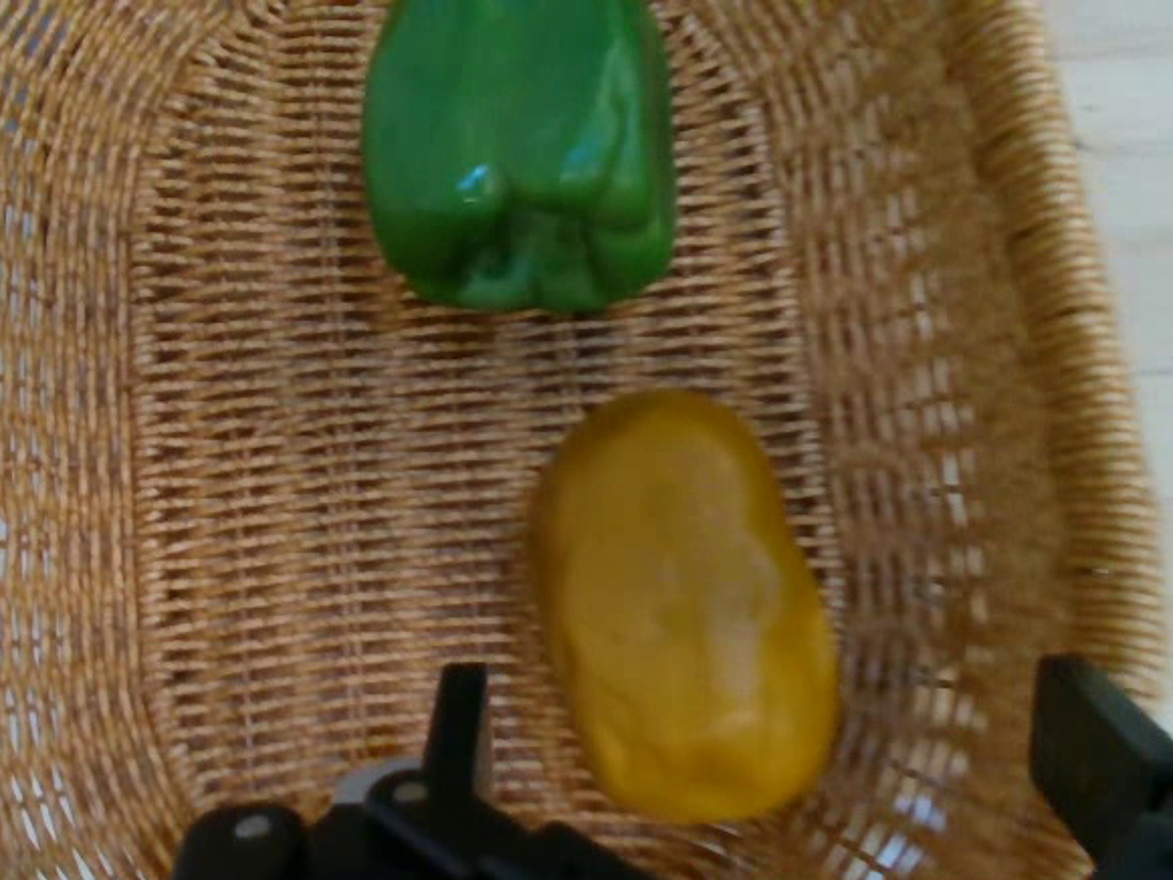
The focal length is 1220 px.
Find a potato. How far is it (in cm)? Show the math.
Location: (689, 606)
Edges: (600, 409), (758, 817)
Size in the image = √((758 − 600)² + (817 − 409)²) = 438 px
Real size ≈ 9.1 cm
Depth = focal length × real size / size in the image = 1220 × 9.1 / 438 = 25.3 cm
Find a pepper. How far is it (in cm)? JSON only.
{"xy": [517, 152], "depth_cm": 25.6}
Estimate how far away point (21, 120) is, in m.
0.32
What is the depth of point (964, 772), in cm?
26.7
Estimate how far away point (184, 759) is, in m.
0.30
